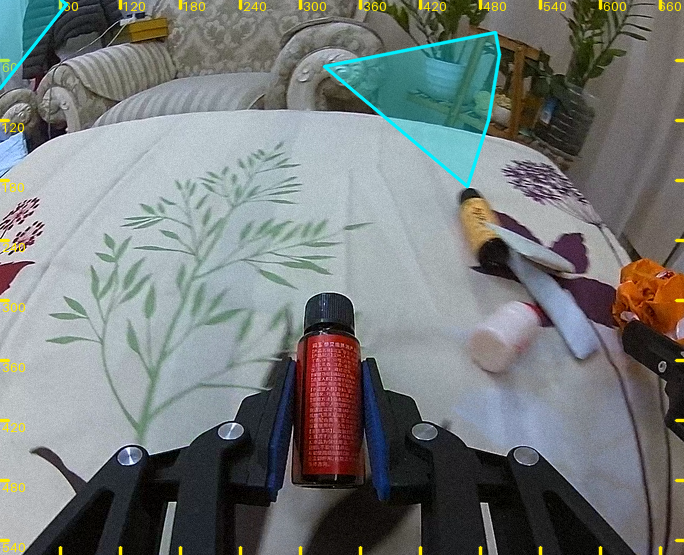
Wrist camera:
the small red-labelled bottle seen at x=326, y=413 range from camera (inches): 4
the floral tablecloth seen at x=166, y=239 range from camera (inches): 8
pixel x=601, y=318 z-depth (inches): 7
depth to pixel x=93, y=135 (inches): 13
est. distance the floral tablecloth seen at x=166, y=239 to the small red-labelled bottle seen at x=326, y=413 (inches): 6
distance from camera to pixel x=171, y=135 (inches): 12
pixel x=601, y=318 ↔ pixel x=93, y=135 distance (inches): 23
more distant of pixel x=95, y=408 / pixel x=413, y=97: pixel x=413, y=97
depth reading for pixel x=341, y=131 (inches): 13
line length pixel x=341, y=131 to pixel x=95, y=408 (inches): 13
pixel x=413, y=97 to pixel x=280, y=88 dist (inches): 17
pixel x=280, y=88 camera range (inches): 32
